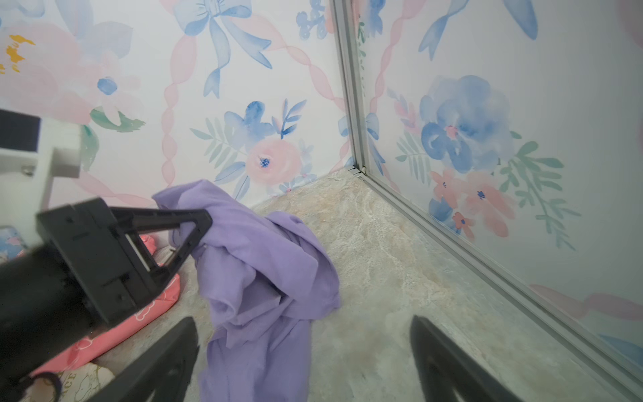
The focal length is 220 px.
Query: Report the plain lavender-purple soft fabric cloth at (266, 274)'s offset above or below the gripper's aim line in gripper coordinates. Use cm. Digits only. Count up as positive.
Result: -8.1
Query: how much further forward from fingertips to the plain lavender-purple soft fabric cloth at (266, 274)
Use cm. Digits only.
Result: 11.5
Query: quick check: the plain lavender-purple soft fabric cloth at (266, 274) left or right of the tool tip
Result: left
